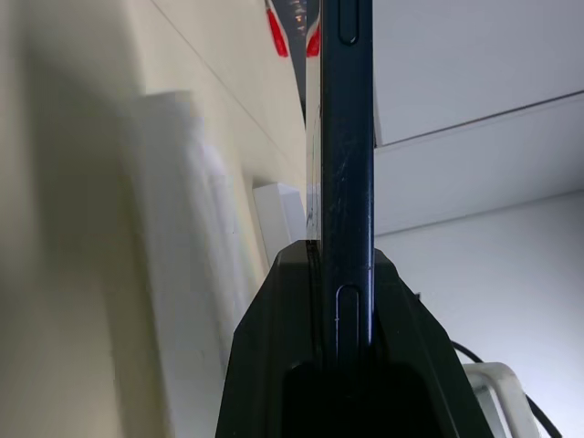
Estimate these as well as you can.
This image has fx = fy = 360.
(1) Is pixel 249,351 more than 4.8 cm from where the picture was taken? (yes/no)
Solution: yes
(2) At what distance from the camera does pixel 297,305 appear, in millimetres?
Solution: Close to 67 mm.
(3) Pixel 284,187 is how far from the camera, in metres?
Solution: Close to 0.378 m.
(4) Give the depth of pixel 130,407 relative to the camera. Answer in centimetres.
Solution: Close to 13.5 cm.
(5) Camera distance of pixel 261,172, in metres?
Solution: It's roughly 0.401 m from the lens.
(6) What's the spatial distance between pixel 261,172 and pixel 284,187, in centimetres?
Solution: 4.1 cm
